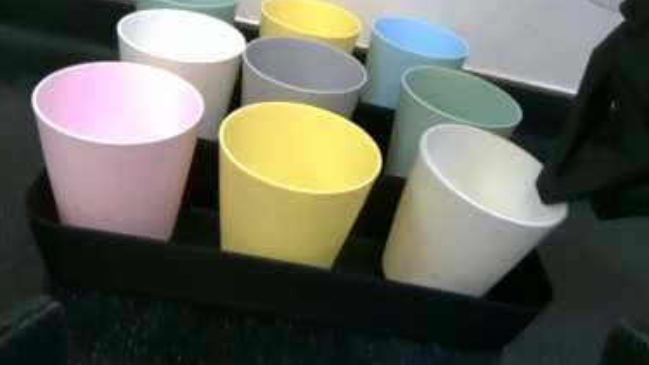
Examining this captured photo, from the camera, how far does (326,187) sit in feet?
0.969

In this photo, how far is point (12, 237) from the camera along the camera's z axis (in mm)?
293

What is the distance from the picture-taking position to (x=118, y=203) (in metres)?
0.250

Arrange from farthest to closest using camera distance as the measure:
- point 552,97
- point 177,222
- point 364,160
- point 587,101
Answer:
point 552,97 → point 177,222 → point 364,160 → point 587,101

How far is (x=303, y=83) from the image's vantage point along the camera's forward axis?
0.372 m

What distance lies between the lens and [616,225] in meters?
0.439

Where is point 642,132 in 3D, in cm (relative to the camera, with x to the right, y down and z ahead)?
(12.5, -2.0, 22.3)

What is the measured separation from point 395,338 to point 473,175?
0.314ft

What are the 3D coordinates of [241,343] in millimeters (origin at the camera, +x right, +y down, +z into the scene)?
(-40, 78, 271)

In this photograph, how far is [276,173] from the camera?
0.295 metres

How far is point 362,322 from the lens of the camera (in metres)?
0.282

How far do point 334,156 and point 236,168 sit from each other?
6.7 centimetres

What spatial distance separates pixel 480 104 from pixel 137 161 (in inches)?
9.08

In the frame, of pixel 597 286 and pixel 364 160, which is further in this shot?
pixel 597 286

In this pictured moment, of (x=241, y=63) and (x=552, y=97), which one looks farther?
(x=552, y=97)

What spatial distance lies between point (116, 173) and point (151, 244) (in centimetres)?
3.7

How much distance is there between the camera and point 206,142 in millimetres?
321

